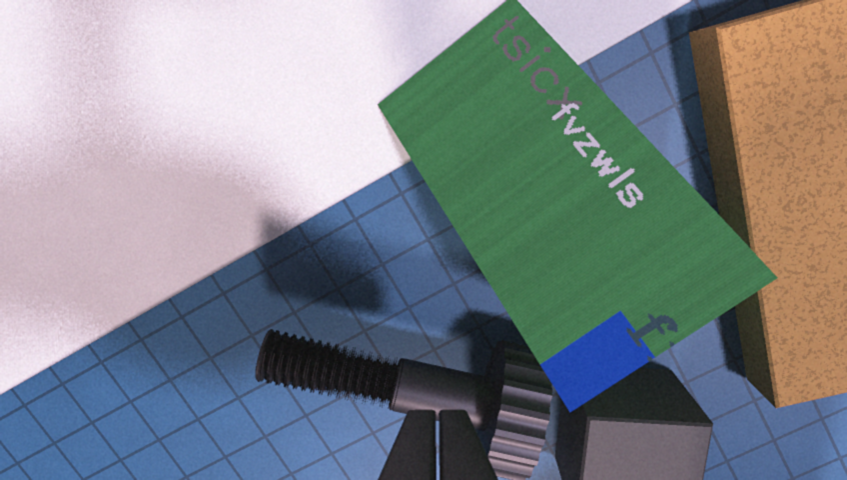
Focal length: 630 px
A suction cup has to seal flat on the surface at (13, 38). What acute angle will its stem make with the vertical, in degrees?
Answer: around 0°
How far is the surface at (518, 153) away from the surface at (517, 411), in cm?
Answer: around 6.8 centimetres
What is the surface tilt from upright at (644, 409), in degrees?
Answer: around 0°
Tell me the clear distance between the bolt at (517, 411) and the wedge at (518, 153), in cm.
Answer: around 0.9 centimetres
